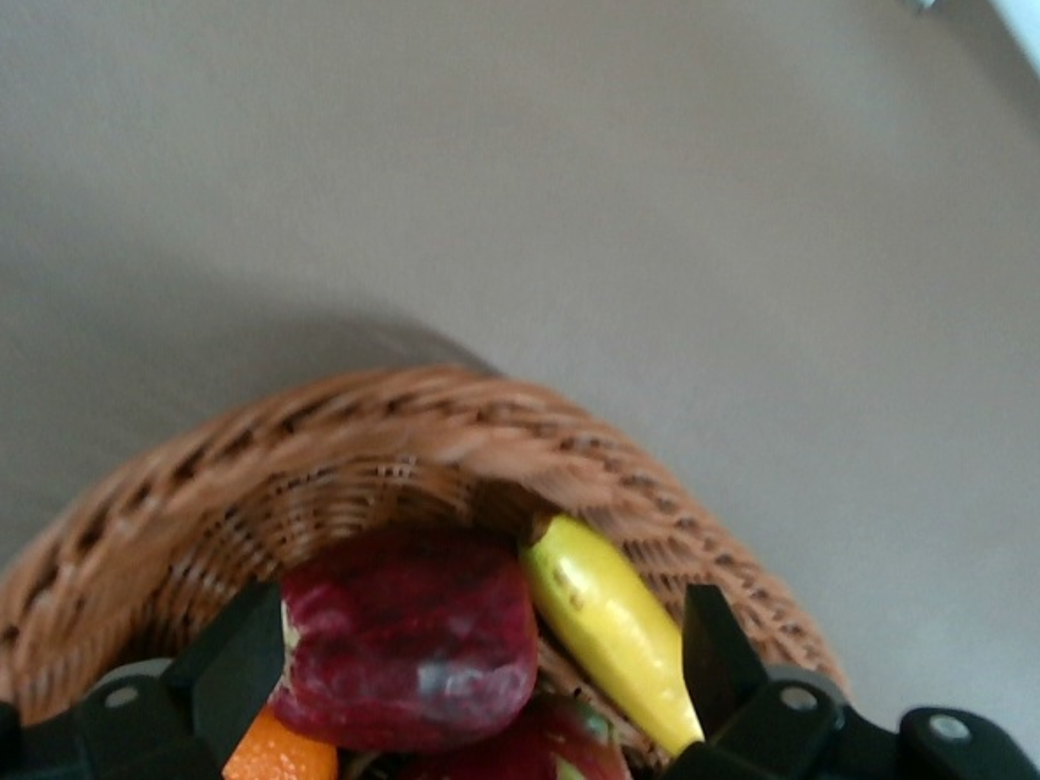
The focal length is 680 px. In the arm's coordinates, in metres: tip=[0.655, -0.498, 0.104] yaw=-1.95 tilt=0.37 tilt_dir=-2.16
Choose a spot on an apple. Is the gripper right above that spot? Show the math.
Apple: pixel (410, 642)
Where the gripper would land: (429, 534)
Error right in the image ≈ -0.012 m
Error up in the image ≈ -0.020 m
Image right, in the arm's axes = (cos(yaw), sin(yaw)) = (cos(-1.95), sin(-1.95)) = (-0.370, -0.929)
Image up, in the arm's axes = (-sin(yaw), cos(yaw)) = (0.929, -0.370)
Move = error right × image right + error up × image up = -0.012 × (-0.370, -0.929) + (-0.020) × (0.929, -0.370) = (-0.014, 0.019) m
Goal = tip + move = (0.655, -0.498) + (-0.014, 0.019) = (0.641, -0.479) m
Length of the move = √((-0.014)² + 0.019²) = 0.024 m
Lined up (within 0.02 m)? 0.024 ≥ 0.02, so no
